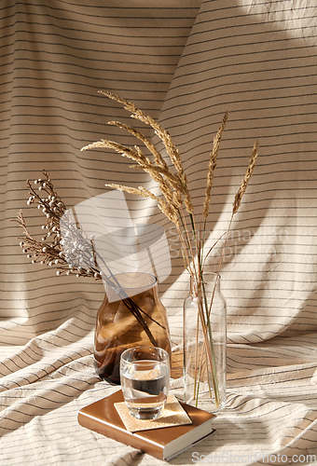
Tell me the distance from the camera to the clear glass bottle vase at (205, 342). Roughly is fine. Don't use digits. One hundred one centimetres
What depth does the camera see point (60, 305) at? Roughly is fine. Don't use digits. One hundred forty-one centimetres
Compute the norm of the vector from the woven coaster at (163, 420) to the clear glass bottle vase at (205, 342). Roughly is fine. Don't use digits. Twelve centimetres
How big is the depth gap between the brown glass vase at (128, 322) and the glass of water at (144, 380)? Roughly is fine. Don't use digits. Seventeen centimetres
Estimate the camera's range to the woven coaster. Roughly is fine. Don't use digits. Ninety-five centimetres
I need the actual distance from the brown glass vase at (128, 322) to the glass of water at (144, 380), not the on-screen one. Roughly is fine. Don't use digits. Eighteen centimetres
